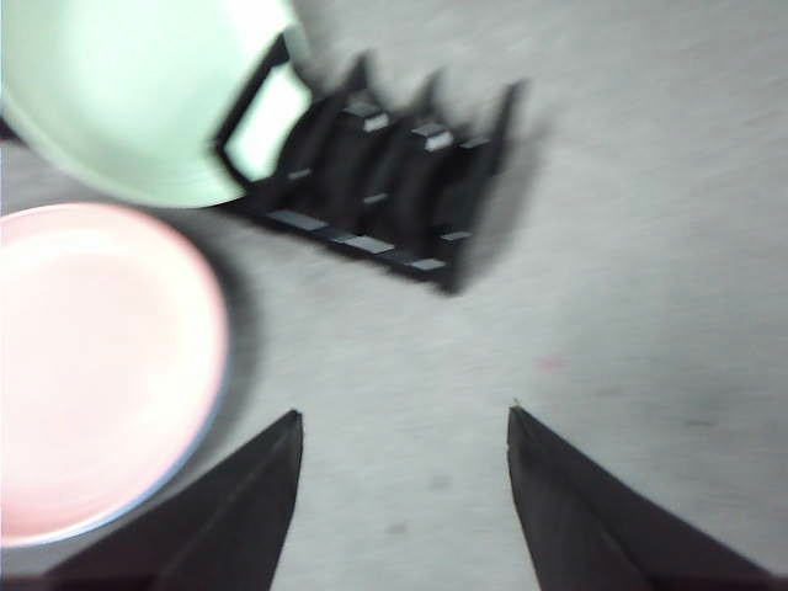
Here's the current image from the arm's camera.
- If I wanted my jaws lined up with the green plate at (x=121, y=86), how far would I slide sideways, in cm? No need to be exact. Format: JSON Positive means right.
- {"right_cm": -17}
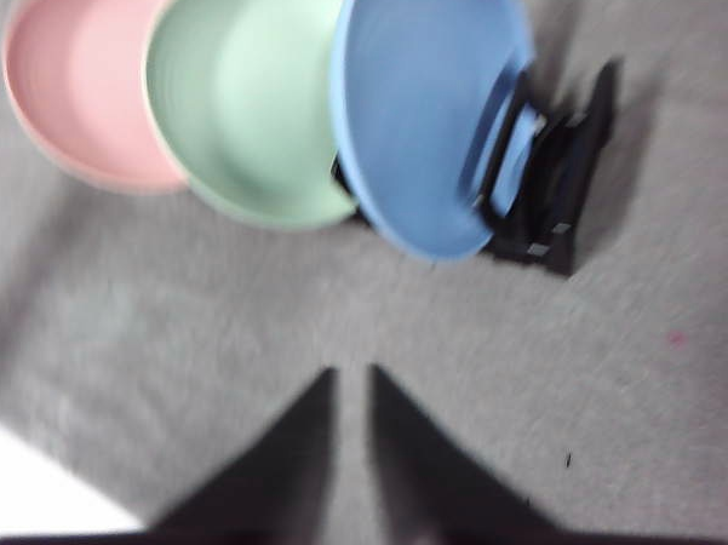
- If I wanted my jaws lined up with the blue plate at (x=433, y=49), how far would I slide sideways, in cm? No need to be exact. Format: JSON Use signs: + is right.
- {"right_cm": 5}
